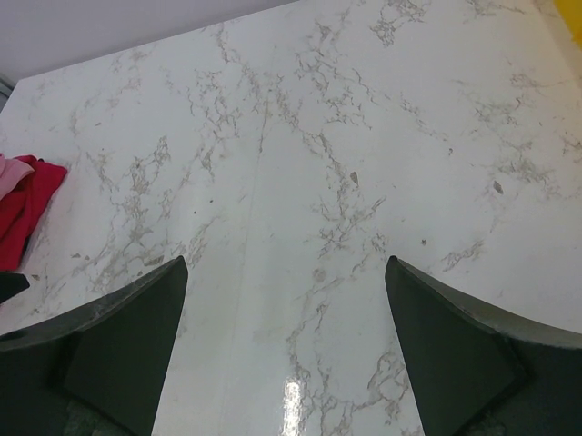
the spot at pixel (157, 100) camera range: 53.3 cm.
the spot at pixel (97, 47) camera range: 64.2 cm.
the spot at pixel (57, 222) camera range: 48.8 cm.
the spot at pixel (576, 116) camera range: 31.1 cm.
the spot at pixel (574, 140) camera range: 30.4 cm.
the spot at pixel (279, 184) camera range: 38.9 cm.
